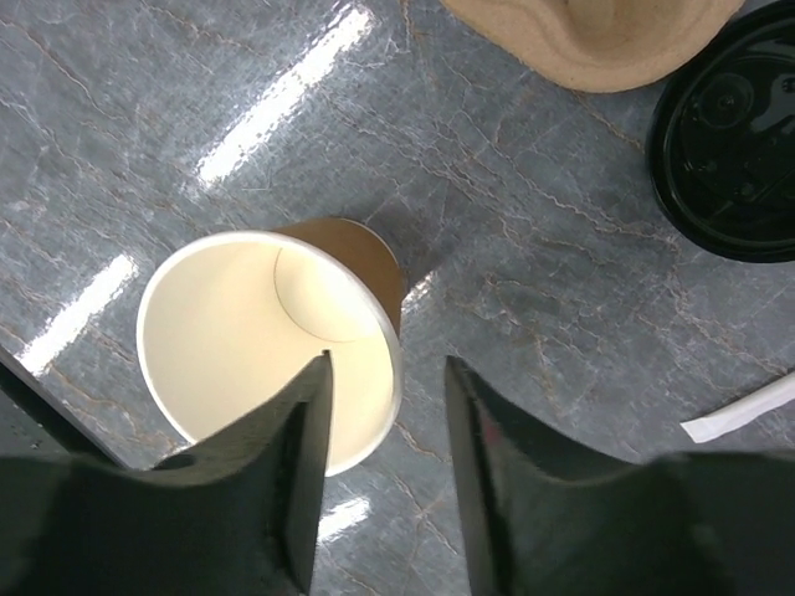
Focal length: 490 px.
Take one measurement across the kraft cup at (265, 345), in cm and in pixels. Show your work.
Actual span: about 8.5 cm
Edge pixels: (136, 344), (400, 348)
Span in pixels = sqrt((400 - 136)^2 + (348 - 344)^2) = 264 px
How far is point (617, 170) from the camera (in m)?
0.203
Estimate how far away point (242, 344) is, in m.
0.198
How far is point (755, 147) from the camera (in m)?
0.185
